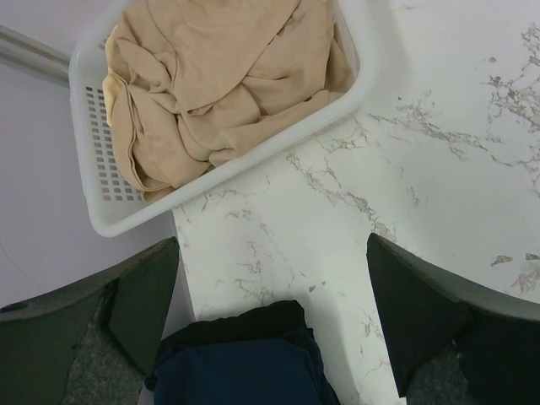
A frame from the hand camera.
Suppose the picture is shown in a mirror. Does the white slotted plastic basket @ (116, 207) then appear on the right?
Yes.

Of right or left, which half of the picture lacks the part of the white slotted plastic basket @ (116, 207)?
Right.

